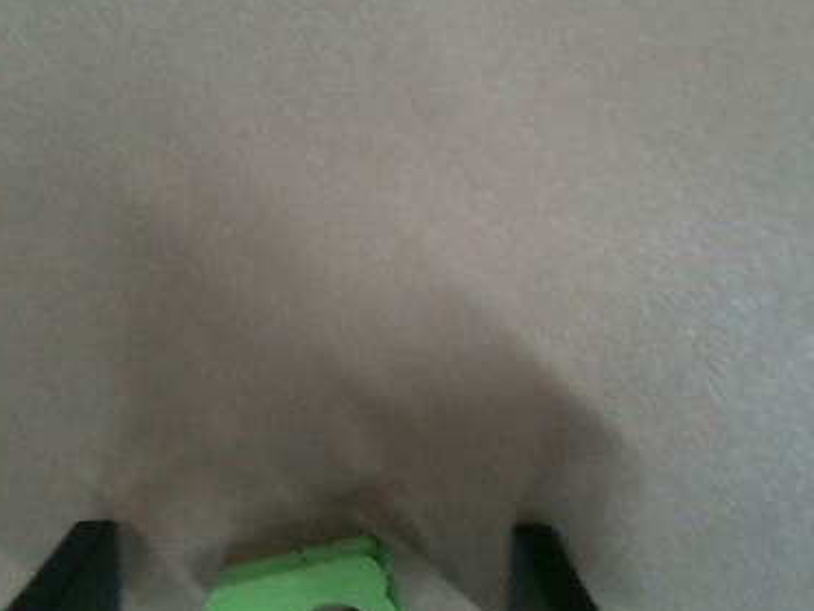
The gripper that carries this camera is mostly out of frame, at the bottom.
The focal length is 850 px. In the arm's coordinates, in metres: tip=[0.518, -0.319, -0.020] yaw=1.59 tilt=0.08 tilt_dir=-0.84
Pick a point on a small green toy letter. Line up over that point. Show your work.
Small green toy letter: pixel (322, 605)
Spot straight below the gripper: (312, 586)
Error right in the picture ~ 0.004 m
Error up in the picture ~ 0.007 m (measured in the arm's xy plane; from this camera angle, the point appears below the landing spot)
Picture right, in the arm's axes = (cos(yaw), sin(yaw)) = (cos(1.59), sin(1.59)) = (-0.019, 1.000)
Picture up, in the arm's axes = (-sin(yaw), cos(yaw)) = (-1.000, -0.019)
Move = error right * picture right + error up * picture up = 0.004 * (-0.019, 1.000) + 0.007 * (-1.000, -0.019) = (-0.007, 0.004) m
New position = tip + move = (0.518, -0.319) + (-0.007, 0.004) = (0.511, -0.315) m
Length of the move = sqrt((-0.007)**2 + 0.004**2) = 0.008 m
Lined up before moving (within 0.02 m)? 0.008 < 0.02, so yes
